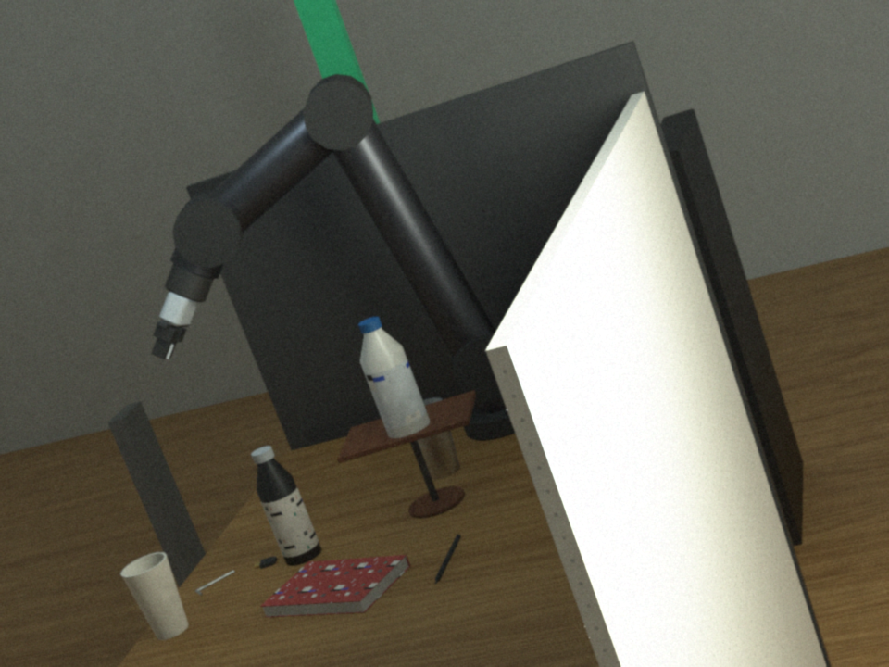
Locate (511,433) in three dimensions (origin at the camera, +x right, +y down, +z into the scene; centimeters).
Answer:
(10.5, 15.5, 240.3)

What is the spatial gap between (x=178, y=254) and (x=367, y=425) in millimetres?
409

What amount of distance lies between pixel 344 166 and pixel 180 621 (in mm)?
717

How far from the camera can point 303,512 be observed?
2193 millimetres

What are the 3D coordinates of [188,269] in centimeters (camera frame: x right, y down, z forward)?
(-39.3, -9.9, 236.3)

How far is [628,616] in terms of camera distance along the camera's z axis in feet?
4.832

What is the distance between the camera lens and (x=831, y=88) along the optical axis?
507.5 cm

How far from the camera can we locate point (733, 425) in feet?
7.800

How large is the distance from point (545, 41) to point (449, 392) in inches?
114.07

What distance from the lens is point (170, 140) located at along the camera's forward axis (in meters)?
5.958

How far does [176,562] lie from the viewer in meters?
4.039

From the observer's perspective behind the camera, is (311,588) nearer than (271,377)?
Yes

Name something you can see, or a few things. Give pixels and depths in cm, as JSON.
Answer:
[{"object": "bottle", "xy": [284, 509], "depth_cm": 217.4}, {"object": "pen", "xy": [447, 558], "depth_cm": 201.9}]

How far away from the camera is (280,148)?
2320mm

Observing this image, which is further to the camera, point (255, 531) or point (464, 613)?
point (255, 531)

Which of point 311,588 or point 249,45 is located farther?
point 249,45

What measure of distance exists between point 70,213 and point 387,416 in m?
4.371

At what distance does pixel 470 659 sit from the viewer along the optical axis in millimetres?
1741
